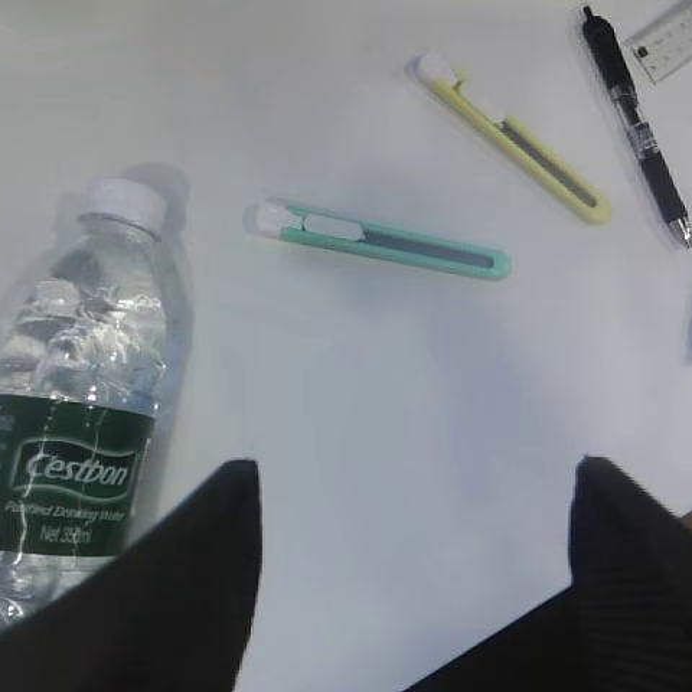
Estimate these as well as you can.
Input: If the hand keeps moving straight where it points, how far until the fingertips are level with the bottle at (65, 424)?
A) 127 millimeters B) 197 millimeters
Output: A
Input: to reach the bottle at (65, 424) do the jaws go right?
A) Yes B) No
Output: B
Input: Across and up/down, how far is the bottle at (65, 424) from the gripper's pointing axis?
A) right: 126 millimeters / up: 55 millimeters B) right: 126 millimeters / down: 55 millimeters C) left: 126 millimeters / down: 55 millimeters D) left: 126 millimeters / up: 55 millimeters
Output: C
